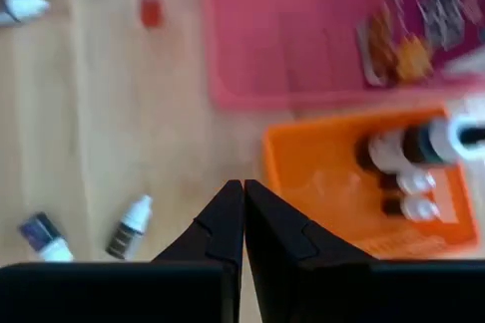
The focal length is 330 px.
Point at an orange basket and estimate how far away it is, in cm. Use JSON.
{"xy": [316, 177], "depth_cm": 28.2}
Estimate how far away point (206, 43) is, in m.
0.284
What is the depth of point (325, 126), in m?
0.237
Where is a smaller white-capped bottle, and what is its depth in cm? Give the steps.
Location: (133, 224)
Opposite edges: (121, 221), (144, 233)
Span in the image = √((144 - 121)² + (233 - 221)²) = 26 px
True span ≈ 1.9 cm
Distance = focal length × true span / span in the image = 330 × 1.9 / 26 = 24.1 cm
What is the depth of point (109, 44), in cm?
26.9
